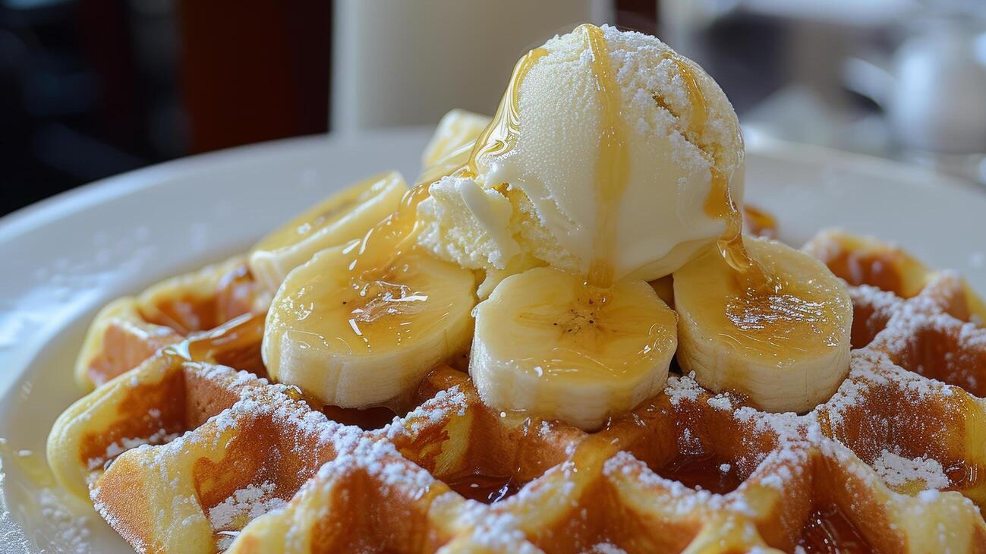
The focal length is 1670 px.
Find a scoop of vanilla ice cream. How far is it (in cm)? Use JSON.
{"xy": [570, 161], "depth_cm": 26.6}
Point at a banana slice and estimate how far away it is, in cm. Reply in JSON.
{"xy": [367, 325], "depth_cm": 27.4}
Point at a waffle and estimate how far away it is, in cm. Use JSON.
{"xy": [596, 513], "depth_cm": 25.9}
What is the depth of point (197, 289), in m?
0.327
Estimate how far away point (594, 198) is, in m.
0.267
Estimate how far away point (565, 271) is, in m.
0.276
